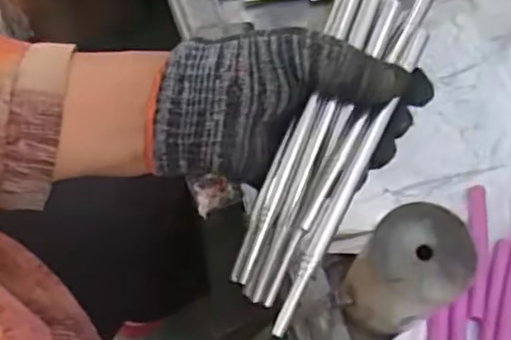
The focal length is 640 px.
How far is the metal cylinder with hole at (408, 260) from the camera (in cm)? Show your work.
Endpoints: (451, 211), (370, 333)
Actual size ≈ 9.6 cm
Size in the image = √((451 - 370)² + (333 - 211)²) = 146 px
Depth = focal length · actual size / size in the image = 640 · 9.6 / 146 = 42.1 cm
